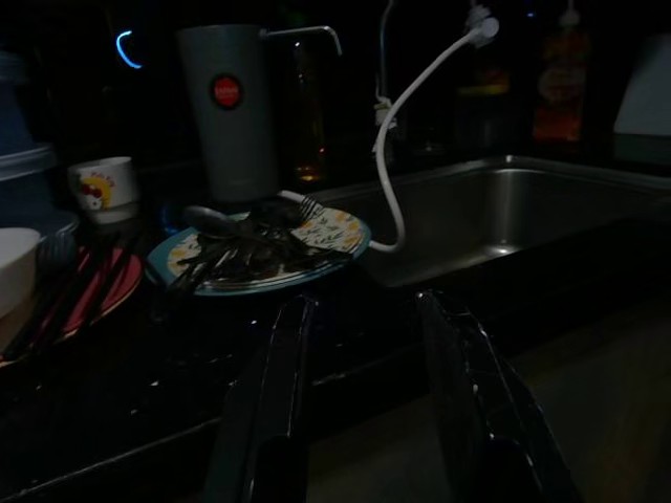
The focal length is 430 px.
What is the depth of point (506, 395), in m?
0.070
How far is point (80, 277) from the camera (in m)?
0.365
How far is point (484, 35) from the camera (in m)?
0.677
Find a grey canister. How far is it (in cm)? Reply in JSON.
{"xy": [222, 57], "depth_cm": 54.7}
